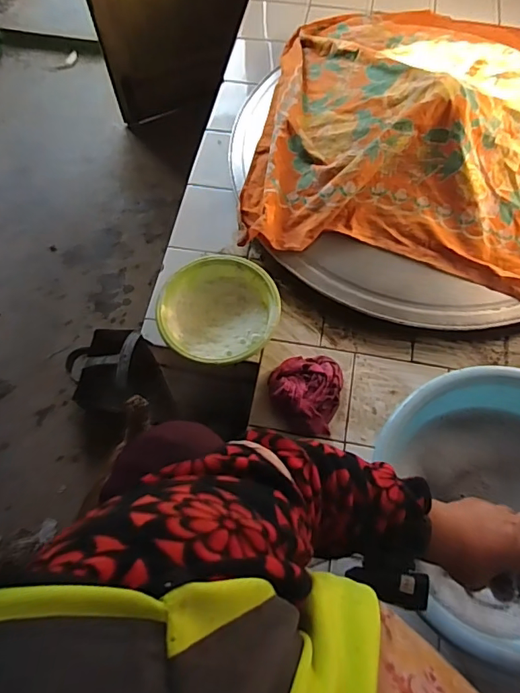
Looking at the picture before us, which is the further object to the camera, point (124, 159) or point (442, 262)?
point (124, 159)

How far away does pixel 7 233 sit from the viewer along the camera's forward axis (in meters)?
1.71

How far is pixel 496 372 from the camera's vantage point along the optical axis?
66.3 cm

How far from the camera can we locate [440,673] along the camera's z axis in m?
0.28

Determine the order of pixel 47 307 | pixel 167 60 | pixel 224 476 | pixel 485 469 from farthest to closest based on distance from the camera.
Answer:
1. pixel 167 60
2. pixel 47 307
3. pixel 485 469
4. pixel 224 476

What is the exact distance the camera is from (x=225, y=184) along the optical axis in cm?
102.6

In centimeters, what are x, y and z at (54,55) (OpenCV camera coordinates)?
(-92.1, -130.3, 217.4)

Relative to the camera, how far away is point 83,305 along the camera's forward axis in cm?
163.4

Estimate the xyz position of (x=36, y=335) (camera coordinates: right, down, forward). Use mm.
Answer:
(-732, -36, 1591)

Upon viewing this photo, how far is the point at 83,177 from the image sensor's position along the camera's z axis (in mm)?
1828

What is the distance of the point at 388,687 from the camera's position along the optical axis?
25.1 cm

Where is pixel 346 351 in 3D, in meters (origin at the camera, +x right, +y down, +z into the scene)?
(0.145, 0.008, 0.816)

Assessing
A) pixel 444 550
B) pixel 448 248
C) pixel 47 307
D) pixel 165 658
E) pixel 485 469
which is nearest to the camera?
pixel 165 658

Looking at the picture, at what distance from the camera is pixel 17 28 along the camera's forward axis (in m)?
2.19

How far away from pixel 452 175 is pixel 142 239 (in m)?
1.21

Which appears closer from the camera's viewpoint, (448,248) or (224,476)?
(224,476)

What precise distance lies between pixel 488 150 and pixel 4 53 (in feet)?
7.62

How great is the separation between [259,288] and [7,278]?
120.3cm

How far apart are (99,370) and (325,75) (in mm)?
939

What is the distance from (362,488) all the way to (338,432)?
0.34 m

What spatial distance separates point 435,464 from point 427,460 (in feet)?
0.04

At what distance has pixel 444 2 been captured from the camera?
1211mm

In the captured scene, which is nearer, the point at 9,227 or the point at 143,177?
the point at 9,227
